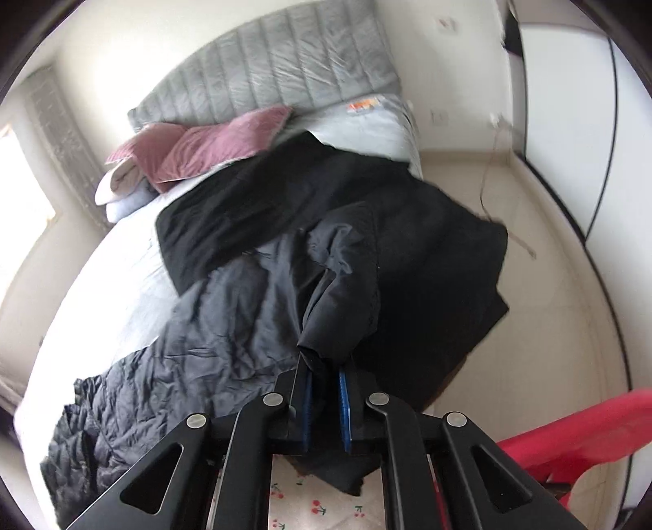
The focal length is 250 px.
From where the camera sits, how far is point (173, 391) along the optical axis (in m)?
0.22

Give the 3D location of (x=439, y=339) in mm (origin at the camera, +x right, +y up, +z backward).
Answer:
(89, -43, -184)

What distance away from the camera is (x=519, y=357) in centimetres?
54.8

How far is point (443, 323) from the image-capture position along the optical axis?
190 mm

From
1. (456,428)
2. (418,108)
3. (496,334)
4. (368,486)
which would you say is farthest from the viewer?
(418,108)

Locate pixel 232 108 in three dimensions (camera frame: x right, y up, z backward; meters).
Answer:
(-0.503, 0.936, -1.023)

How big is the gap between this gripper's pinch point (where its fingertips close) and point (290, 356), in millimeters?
34

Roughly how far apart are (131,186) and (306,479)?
57.01 inches

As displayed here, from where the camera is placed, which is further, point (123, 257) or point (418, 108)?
point (418, 108)

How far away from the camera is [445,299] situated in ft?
0.66

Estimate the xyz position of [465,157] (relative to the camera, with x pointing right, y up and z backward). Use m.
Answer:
(0.791, 0.729, -1.152)

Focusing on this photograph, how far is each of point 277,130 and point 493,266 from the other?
39.85 inches

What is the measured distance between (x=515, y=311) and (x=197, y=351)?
82.7 centimetres

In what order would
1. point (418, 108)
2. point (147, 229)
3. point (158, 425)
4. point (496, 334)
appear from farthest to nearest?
point (418, 108), point (147, 229), point (496, 334), point (158, 425)

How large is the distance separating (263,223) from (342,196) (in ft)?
0.34

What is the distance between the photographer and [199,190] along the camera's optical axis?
0.47 m

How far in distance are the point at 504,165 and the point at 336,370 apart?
1.58 metres

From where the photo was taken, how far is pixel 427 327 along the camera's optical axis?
7.37 inches

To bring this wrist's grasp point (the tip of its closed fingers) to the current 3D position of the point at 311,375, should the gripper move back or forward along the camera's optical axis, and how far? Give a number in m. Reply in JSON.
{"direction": "back", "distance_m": 0.034}

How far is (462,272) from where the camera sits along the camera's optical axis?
8.38 inches

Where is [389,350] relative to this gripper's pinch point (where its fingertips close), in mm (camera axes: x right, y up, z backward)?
(45, -11, -48)

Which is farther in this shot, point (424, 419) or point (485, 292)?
point (485, 292)

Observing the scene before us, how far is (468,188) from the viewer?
1.03 meters

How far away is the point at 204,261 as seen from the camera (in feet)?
0.93

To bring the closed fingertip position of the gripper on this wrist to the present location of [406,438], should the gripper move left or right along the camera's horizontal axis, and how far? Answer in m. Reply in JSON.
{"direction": "right", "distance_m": 0.021}

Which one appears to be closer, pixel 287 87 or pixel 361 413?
pixel 361 413

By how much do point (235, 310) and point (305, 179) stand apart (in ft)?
0.82
